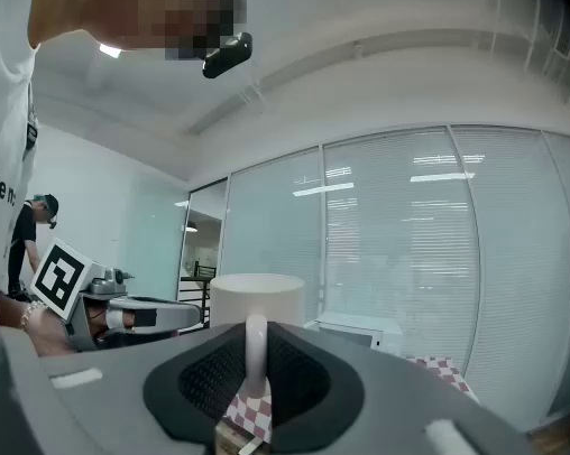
> Depth to point <348, 258>, please.
A. 1.87 m
B. 0.89 m
C. 2.72 m
D. 1.29 m
D.
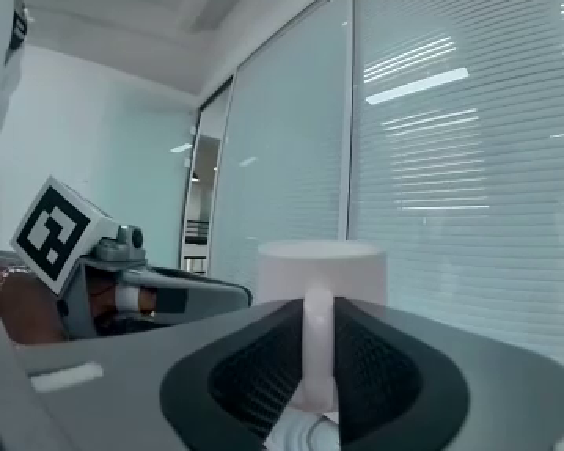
> Depth to point <275, 211>, please.
A. 0.55 m
B. 1.09 m
B.
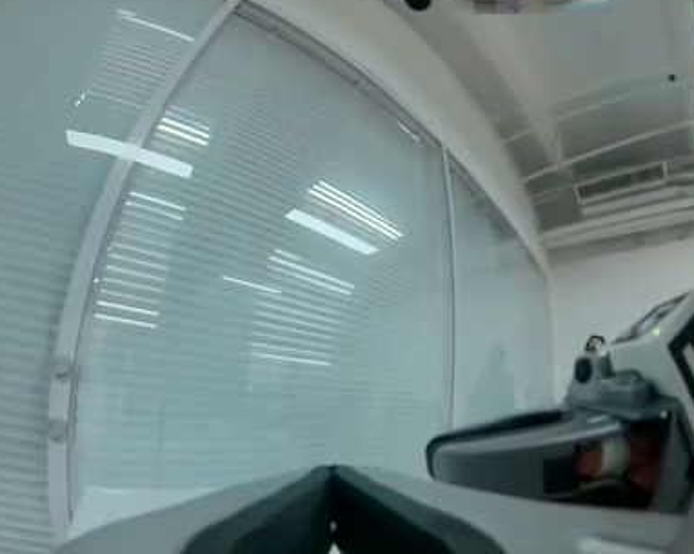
> Depth to point <249, 175>, please.
A. 4.67 m
B. 0.64 m
C. 2.41 m
D. 1.25 m
B.
